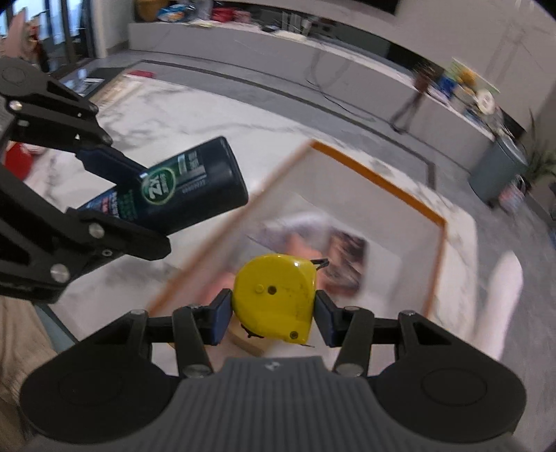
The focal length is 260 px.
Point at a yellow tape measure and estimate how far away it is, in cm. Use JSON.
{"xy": [274, 296], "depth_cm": 13.5}
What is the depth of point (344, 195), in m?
0.36
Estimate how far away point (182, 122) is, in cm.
49.7
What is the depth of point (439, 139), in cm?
132.2
